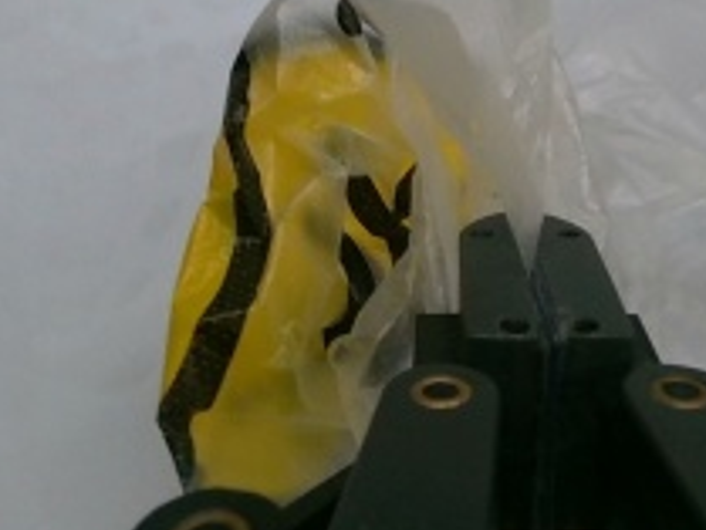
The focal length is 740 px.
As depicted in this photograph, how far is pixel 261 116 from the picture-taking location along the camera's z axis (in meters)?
0.131

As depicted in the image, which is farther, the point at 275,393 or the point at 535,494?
the point at 275,393

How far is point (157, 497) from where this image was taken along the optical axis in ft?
0.554

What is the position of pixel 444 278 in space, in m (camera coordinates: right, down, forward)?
(0.015, 0.002, 0.115)

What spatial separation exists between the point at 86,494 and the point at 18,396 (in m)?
0.030

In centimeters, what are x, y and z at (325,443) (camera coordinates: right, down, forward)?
(-0.4, 2.9, 12.2)

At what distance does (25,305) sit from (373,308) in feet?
0.369

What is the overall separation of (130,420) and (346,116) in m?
0.093

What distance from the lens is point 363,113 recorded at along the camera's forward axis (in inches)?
5.10

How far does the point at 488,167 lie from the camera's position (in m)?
0.117

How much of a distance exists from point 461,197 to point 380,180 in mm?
15

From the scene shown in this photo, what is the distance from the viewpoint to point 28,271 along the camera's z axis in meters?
0.201

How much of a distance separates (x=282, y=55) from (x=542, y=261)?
0.067 meters

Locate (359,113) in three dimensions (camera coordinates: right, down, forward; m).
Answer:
(0.001, -0.027, 0.130)

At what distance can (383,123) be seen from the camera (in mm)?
129

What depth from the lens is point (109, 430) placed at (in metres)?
0.178

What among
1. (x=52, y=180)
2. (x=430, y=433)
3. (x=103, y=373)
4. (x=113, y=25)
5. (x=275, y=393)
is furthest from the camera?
(x=113, y=25)

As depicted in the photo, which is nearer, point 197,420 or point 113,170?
point 197,420

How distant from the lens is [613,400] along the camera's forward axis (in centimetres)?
7.7

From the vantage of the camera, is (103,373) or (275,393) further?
(103,373)

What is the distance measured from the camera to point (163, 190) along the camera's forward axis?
21.6cm

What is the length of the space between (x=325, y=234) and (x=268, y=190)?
0.012m

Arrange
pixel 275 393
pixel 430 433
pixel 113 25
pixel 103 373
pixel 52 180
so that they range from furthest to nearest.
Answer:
pixel 113 25, pixel 52 180, pixel 103 373, pixel 275 393, pixel 430 433
